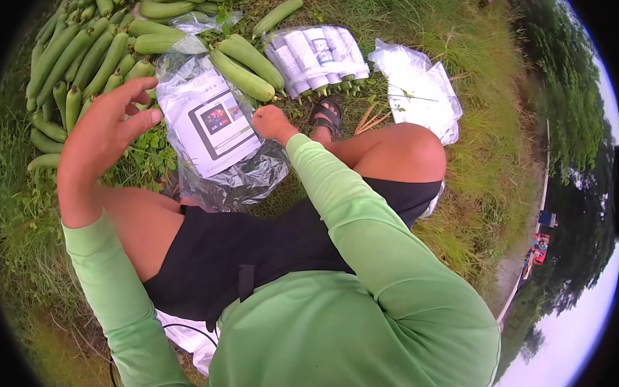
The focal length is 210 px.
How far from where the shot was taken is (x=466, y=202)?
1263 mm

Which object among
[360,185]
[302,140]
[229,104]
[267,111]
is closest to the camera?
[360,185]

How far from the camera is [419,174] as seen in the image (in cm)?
31.5

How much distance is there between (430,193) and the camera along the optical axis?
12.79 inches

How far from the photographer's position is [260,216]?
0.68 m

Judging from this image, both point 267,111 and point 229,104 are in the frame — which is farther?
point 229,104

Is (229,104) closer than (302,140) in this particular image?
No

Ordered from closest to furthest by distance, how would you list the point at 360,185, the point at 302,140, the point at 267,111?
1. the point at 360,185
2. the point at 302,140
3. the point at 267,111

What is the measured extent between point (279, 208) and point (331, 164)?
0.37 metres

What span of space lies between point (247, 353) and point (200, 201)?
46.9 centimetres

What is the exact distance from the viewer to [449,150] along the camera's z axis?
0.94 m

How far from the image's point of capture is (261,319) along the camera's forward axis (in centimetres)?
24.1

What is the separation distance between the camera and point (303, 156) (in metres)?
0.40

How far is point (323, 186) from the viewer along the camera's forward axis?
352 mm

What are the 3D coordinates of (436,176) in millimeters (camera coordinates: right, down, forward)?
(216, -29, 315)

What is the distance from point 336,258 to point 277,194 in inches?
14.87

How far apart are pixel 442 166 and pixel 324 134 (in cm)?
42.9

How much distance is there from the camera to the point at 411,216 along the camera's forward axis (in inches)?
13.16

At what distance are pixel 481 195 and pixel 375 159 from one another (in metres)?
1.60

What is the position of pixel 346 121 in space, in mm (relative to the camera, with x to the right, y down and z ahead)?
(141, -273, 769)

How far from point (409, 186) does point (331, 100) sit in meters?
0.52

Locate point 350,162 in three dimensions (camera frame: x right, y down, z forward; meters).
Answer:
(0.084, -0.062, 0.422)
